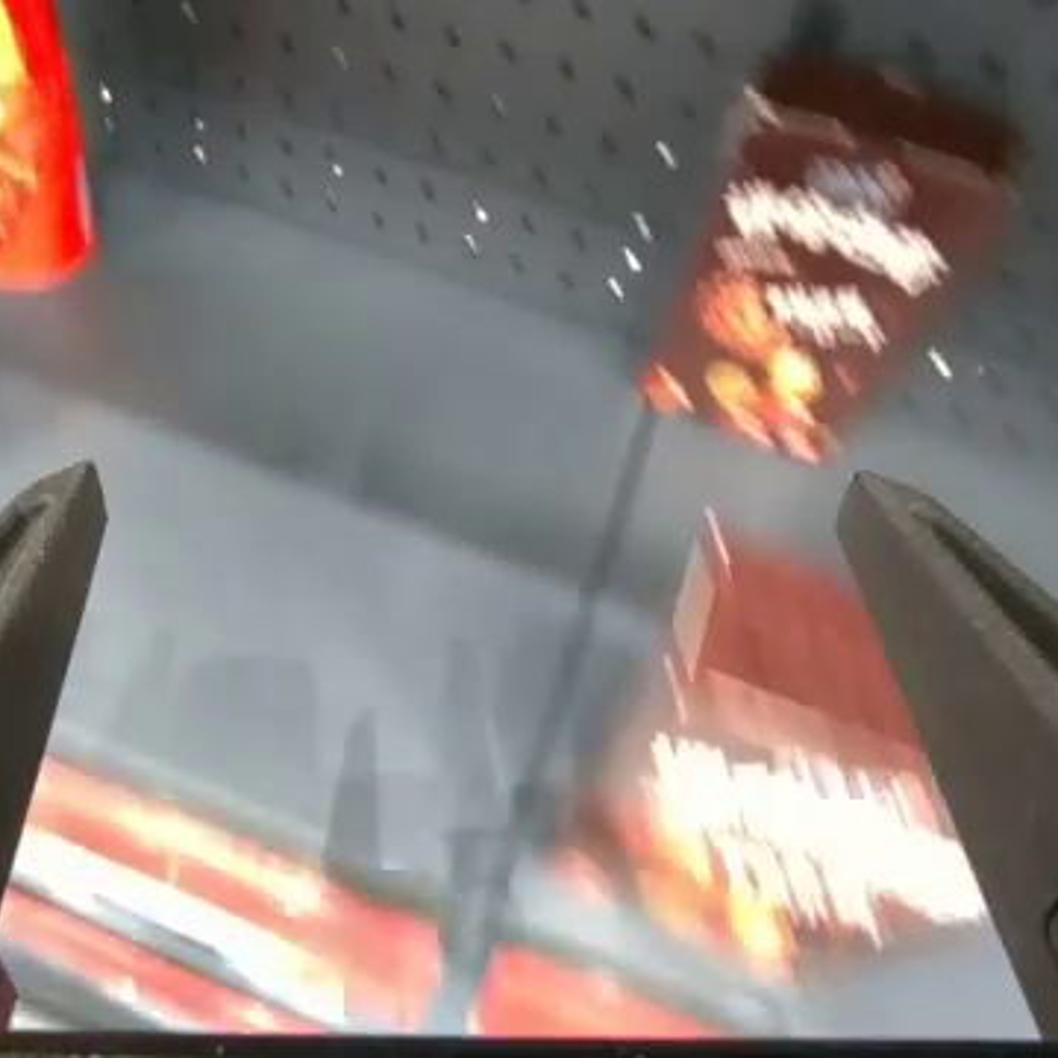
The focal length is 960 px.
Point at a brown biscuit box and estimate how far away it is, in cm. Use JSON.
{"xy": [868, 195], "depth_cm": 35.3}
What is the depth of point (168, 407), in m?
0.431
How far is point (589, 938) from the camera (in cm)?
31.4
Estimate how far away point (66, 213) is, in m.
0.456
